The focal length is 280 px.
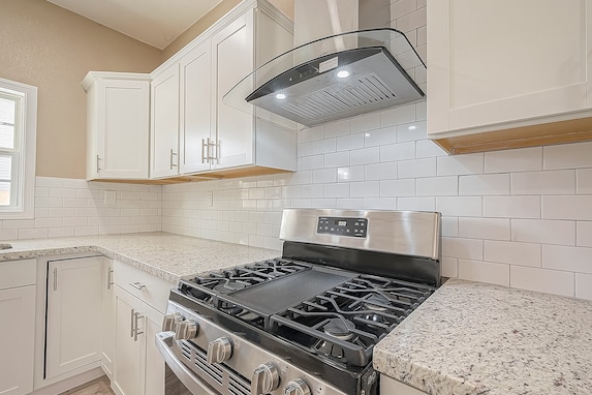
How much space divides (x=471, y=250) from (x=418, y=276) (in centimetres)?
24

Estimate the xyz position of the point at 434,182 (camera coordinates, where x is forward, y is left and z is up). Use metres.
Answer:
(1.15, -0.58, 0.06)

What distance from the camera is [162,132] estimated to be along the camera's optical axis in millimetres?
2236

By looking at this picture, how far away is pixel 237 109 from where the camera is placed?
154 centimetres

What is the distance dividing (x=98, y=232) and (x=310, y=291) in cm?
245

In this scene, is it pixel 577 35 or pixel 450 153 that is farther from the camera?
pixel 450 153

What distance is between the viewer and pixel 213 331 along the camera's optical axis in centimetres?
85

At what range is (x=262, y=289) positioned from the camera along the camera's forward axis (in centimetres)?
103

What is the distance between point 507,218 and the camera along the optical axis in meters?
0.99

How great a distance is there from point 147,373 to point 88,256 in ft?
3.55

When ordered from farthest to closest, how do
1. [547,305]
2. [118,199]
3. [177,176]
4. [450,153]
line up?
[118,199] → [177,176] → [450,153] → [547,305]

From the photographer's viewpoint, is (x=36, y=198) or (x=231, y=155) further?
(x=36, y=198)

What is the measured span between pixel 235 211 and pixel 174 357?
120 cm

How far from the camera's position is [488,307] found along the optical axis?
787 millimetres

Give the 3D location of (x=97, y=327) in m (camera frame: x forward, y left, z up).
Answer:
(2.04, 1.40, -0.92)

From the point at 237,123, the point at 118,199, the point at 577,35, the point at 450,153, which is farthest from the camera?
the point at 118,199

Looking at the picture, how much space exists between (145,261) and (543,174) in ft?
5.67

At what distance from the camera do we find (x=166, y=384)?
1.11 metres

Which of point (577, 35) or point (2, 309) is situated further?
point (2, 309)

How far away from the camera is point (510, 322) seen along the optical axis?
0.69m

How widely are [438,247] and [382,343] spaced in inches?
22.0

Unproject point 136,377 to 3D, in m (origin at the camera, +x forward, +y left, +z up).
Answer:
(1.45, 0.80, -0.91)

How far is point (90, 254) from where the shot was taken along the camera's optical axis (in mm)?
2023
